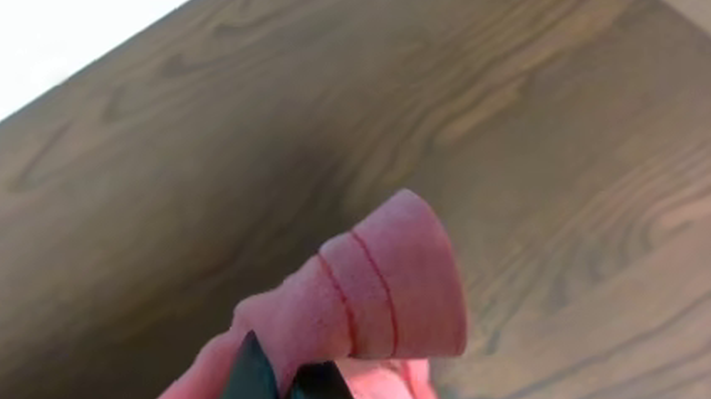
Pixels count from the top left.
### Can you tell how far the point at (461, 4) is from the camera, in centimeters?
60.2

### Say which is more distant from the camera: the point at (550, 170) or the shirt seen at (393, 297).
point at (550, 170)

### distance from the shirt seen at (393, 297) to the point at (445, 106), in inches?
19.1

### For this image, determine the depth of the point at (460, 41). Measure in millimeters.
587

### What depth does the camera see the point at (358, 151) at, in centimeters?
56.1

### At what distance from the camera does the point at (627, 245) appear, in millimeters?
502

